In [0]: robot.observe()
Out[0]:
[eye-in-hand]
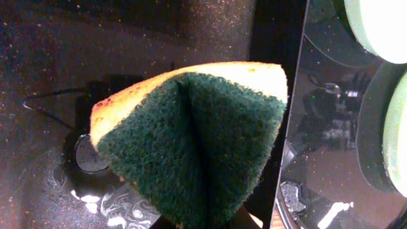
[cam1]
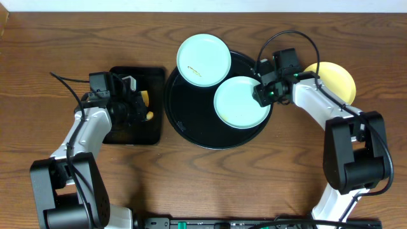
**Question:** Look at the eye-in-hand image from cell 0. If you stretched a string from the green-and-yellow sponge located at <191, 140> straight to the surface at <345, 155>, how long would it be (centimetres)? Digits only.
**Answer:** 20.5

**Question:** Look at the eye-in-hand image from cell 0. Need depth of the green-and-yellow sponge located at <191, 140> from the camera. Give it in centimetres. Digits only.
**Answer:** 6.9

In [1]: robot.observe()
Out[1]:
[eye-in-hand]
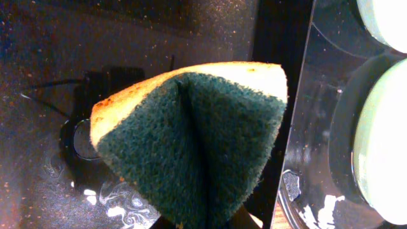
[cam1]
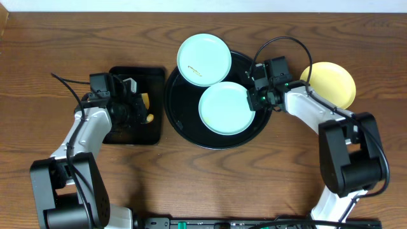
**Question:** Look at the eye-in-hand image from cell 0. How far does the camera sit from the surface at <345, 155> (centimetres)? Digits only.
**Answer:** 20.8

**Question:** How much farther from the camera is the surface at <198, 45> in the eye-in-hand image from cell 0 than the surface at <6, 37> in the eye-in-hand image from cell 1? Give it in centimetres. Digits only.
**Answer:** 4.2

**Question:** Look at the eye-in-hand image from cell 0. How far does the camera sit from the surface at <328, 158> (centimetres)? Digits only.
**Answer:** 19.8

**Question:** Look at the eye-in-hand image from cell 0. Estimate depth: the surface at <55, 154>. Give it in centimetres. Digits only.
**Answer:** 11.0

